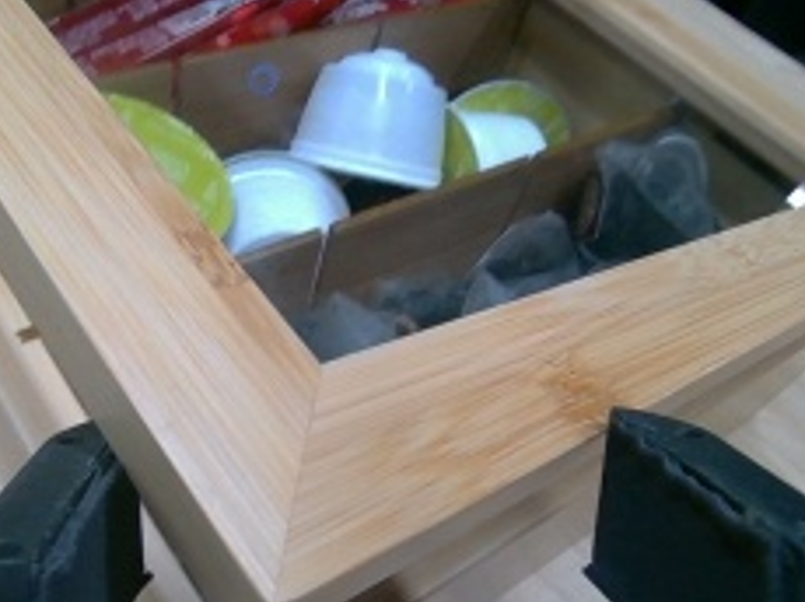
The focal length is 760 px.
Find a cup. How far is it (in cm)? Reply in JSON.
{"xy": [369, 134], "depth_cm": 20.9}
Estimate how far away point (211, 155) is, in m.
0.193
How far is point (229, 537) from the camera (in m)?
0.074
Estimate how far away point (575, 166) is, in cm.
21.0
